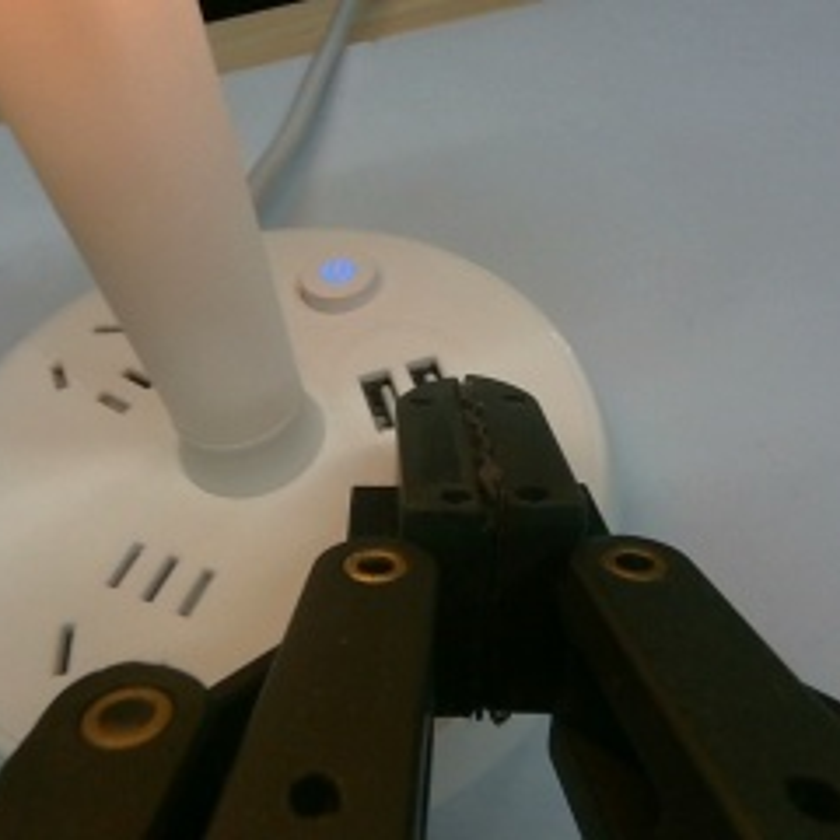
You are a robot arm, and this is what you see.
### What's the distance to the small blue-lit button at <341, 281> from the camera position?
Roughly 15 centimetres.

